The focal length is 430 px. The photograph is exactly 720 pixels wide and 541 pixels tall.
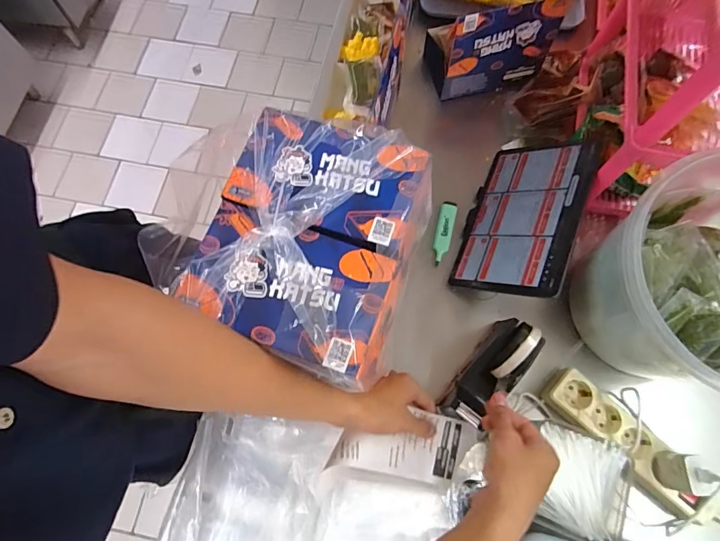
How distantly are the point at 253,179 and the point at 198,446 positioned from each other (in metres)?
0.39

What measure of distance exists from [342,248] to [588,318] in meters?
0.40

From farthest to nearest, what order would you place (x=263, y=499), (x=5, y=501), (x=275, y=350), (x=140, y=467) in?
1. (x=263, y=499)
2. (x=140, y=467)
3. (x=275, y=350)
4. (x=5, y=501)

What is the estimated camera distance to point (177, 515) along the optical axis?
56.4 cm

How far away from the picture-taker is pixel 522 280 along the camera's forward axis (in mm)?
576

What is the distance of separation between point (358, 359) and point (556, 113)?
59.8cm

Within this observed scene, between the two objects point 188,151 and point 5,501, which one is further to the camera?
point 188,151

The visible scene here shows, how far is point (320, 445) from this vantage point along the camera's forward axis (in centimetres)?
57.3

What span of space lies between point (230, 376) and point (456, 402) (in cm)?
31.3

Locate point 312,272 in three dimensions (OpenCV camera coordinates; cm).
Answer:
(-4.2, 0.1, 37.8)

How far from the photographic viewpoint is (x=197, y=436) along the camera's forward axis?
1.899ft

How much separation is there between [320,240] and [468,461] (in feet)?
1.22

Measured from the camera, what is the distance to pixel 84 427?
303mm

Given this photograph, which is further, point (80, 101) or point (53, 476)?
point (80, 101)

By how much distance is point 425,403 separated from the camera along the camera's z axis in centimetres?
53.0

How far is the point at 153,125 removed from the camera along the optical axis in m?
1.92

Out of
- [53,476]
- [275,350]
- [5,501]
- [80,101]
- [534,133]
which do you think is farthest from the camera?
[80,101]

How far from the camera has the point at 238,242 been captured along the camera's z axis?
1.233 ft

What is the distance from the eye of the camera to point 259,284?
0.38 meters

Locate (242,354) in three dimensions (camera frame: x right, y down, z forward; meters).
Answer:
(-0.092, 0.066, 0.336)

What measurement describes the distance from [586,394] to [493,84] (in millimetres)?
537

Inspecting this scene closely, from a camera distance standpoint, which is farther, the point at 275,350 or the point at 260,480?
the point at 260,480

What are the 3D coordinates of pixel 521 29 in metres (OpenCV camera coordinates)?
(0.251, -0.374, 0.667)
